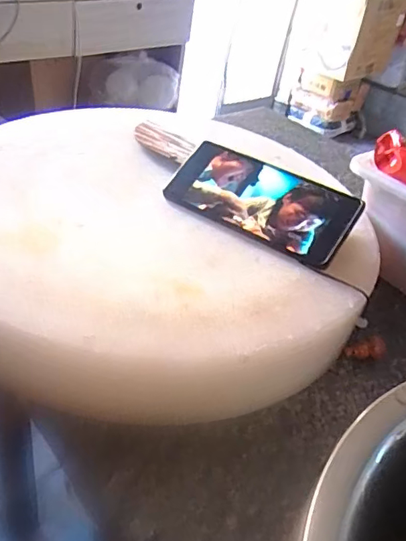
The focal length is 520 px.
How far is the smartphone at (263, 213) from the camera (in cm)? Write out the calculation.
Edges: (185, 162), (346, 238)
Real size across the line of sight ≈ 15.7 cm
Size in the image = √((346 − 185)² + (238 − 162)²) = 178 px
Depth = focal length × real size ÷ size in the image = 520 × 15.7 ÷ 178 = 45.9 cm
